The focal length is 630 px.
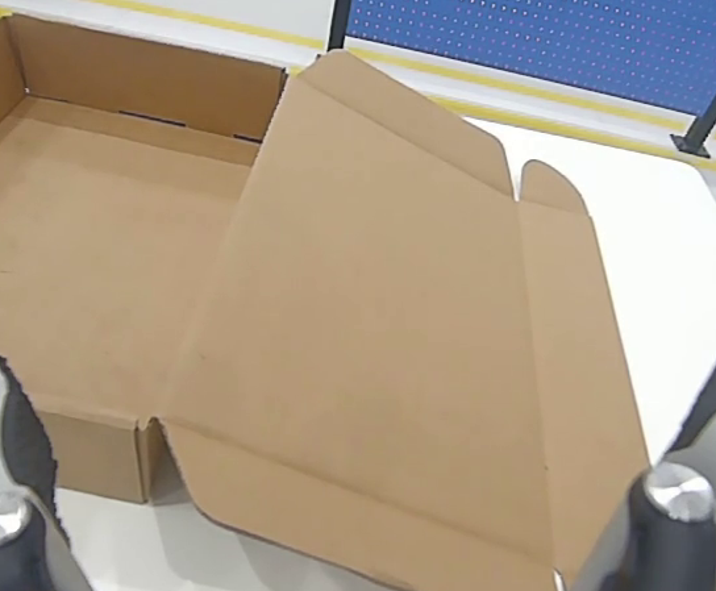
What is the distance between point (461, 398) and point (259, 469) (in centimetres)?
13.2

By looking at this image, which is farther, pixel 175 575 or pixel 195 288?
pixel 195 288

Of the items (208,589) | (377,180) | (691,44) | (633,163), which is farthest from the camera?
(691,44)

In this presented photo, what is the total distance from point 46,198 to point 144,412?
0.617 ft

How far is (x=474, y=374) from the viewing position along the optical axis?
1.171 feet

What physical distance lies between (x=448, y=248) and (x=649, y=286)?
0.173m

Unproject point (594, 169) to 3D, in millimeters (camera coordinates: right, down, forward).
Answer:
(217, -116, 587)

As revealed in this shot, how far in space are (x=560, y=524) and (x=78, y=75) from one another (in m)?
0.459

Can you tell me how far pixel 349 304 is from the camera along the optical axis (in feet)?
1.114

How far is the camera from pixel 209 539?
283mm

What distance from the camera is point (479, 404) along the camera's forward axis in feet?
1.130

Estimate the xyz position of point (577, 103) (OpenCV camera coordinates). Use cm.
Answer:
(86.3, -75.7, 252.4)

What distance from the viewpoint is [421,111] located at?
1.665ft

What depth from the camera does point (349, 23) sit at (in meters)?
2.391

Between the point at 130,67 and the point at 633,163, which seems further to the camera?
the point at 633,163

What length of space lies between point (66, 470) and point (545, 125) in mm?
2348

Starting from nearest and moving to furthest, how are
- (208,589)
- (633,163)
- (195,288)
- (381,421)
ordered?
(208,589) → (381,421) → (195,288) → (633,163)

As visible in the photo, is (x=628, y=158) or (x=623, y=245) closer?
(x=623, y=245)

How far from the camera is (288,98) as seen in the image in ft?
1.437

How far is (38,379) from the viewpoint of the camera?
1.047ft

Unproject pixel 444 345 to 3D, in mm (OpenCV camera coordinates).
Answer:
(49, 28, 359)

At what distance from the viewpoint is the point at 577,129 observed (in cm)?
239.4

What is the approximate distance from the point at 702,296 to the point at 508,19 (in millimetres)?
2123
